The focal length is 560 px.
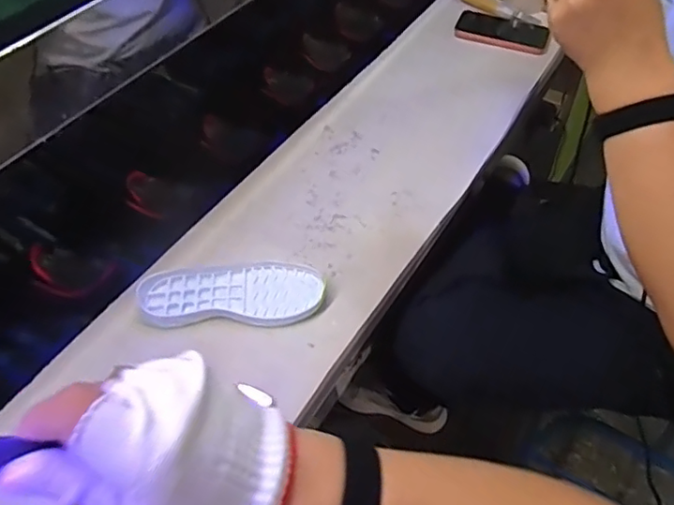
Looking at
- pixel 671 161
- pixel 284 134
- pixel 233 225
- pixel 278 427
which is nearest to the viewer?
pixel 278 427

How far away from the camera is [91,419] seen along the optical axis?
0.861ft

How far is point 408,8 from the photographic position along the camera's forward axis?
1.01 meters

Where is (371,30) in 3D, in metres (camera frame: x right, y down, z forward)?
(0.064, -0.398, 0.979)

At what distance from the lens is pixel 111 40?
3.414 ft

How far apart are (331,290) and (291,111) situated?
32.5 cm

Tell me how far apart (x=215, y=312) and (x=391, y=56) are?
0.54 m

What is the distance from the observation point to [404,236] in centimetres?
70.5

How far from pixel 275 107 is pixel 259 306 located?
0.34 meters

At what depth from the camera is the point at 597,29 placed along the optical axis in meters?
0.42

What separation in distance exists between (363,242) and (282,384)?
203 mm

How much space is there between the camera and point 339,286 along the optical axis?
670mm

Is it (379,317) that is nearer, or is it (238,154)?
(379,317)

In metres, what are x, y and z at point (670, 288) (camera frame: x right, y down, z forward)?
(0.263, 0.027, 0.424)

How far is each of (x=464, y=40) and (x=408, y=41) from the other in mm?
97

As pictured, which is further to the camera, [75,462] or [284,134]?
[284,134]

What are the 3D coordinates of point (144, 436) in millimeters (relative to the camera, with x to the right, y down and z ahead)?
(-84, 80, 265)

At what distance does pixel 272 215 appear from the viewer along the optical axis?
0.74m

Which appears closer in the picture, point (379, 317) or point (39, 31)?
point (39, 31)

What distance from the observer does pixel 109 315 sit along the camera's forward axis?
0.67 meters

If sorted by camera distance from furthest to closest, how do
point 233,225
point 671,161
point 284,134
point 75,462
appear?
point 284,134
point 233,225
point 671,161
point 75,462

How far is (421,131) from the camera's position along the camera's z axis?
32.42 inches

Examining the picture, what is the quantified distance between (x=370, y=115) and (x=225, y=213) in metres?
0.27
